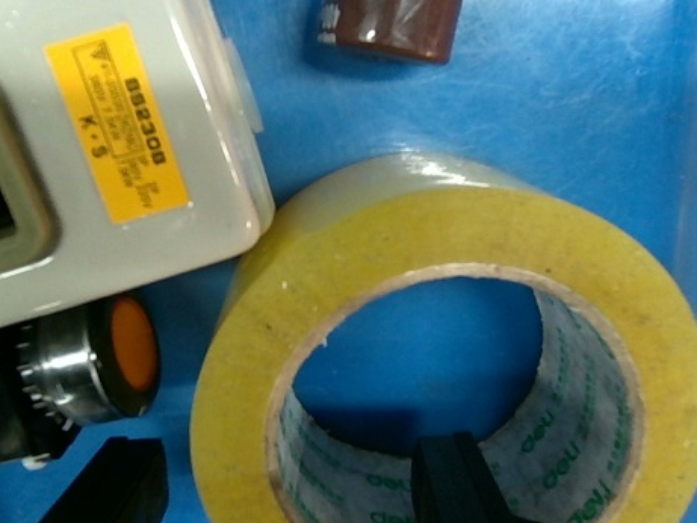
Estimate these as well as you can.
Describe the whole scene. Several items rest on a blue surface, with a large roll of tape taking up much of the view. A light grey case with a yellow label is at the upper left, above a metal-ringed part with an orange cap, and a shiny dark brown object is at the top. Two black gripper fingers reach in from the bottom edge.
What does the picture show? A roll of clear yellowish tape lies on a blue surface beside a pale grey device, an orange-tipped button and a brown object.
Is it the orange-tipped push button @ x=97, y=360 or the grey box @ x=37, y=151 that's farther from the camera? the orange-tipped push button
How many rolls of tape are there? There is one roll of tape.
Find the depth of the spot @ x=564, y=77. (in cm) about 14.9 centimetres
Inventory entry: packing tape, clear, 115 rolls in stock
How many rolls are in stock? 115 rolls
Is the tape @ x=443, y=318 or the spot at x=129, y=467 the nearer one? the spot at x=129, y=467
